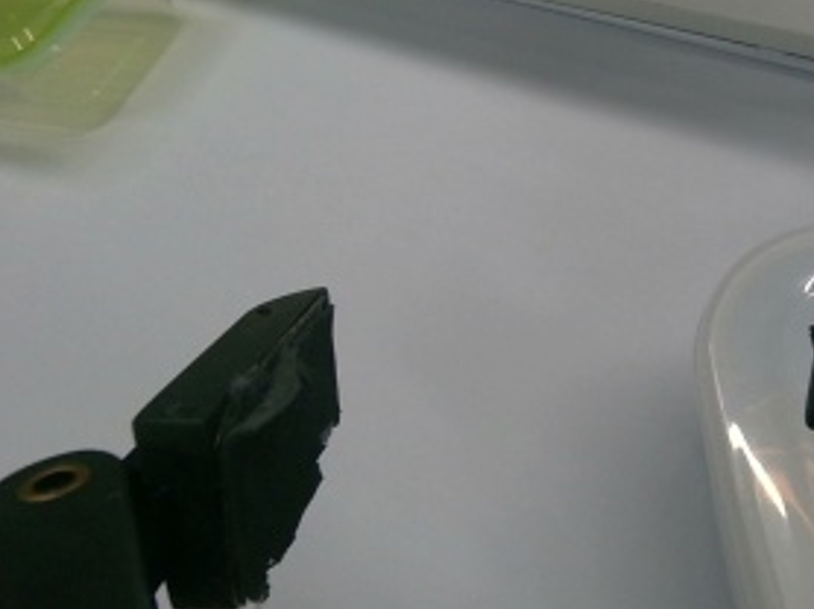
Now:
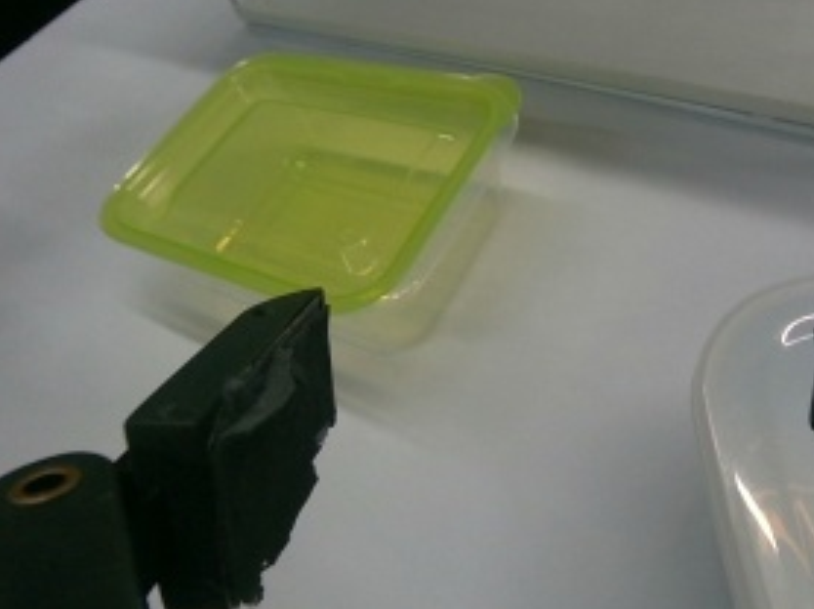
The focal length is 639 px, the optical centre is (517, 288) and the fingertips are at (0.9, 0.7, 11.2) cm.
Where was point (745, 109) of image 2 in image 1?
[751, 41]
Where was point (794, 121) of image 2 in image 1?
[805, 56]
